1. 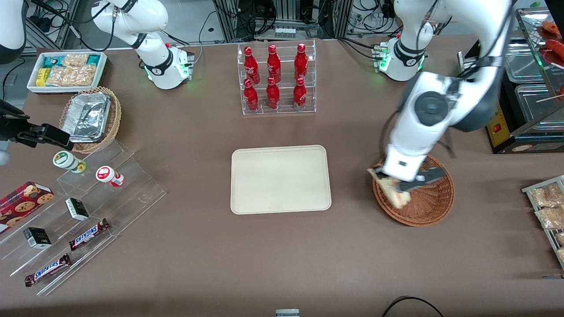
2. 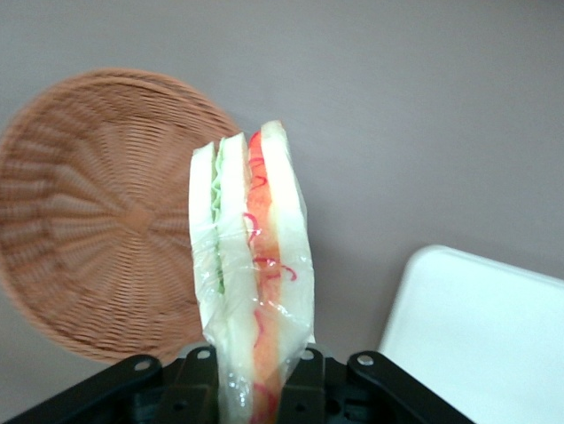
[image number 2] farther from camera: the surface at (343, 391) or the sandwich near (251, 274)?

the sandwich near (251, 274)

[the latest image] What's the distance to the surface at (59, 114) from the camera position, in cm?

34.8cm

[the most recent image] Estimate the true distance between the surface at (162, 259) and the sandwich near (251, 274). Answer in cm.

28.4cm

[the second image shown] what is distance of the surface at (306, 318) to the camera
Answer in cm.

12.2cm

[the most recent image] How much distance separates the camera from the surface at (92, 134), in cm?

37.5cm

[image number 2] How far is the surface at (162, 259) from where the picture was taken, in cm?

38.1cm

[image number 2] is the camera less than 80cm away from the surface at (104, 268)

yep

